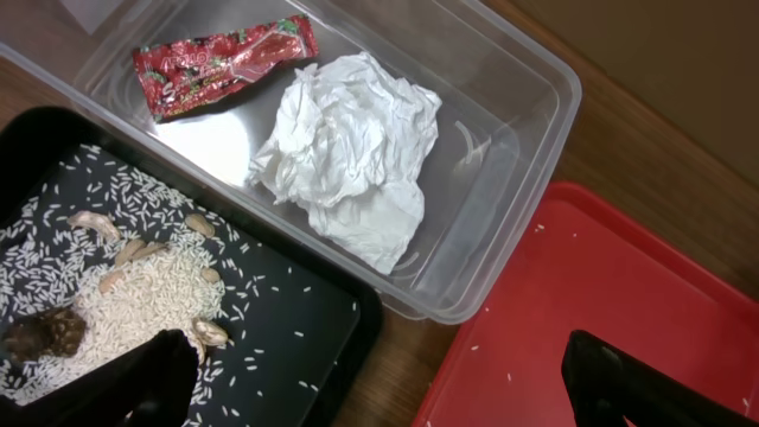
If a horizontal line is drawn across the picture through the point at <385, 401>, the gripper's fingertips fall above it.
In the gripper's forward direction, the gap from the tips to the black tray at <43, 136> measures 0.183 m.
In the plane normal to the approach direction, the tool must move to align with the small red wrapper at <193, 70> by 0.142 m to the left and 0.043 m up.
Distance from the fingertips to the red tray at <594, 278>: 0.312 m.
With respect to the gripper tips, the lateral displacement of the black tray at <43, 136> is 0.227 m to the left.
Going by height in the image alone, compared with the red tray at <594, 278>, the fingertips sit lower.
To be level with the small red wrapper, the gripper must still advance 0.238 m.
